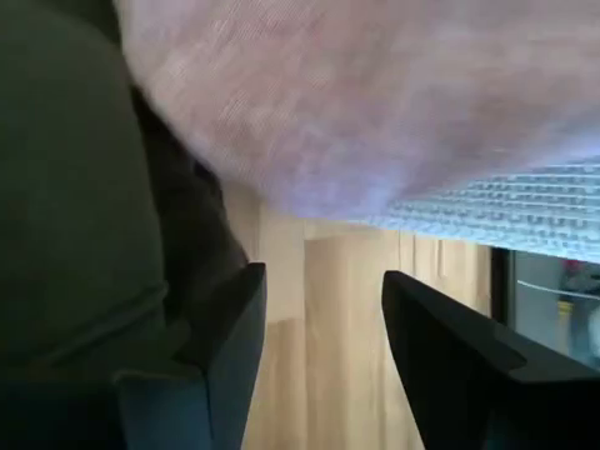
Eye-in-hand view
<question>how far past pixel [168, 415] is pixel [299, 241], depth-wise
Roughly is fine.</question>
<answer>Pixel [299, 241] sits 24 centimeters further back.</answer>
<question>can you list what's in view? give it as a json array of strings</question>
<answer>["pink fabric", "dark green fabric", "white textured material", "wooden surface", "gripper fingers"]</answer>
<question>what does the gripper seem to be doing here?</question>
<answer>probably handling cloth or laundry</answer>
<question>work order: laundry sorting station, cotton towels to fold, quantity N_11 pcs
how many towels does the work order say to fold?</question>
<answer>N_11 pcs</answer>
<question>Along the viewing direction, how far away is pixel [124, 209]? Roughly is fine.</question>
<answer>Pixel [124, 209] sits about 11 centimeters away.</answer>
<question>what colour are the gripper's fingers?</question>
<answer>black</answer>
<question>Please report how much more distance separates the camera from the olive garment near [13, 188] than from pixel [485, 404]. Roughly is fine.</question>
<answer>Approximately 3 centimeters.</answer>
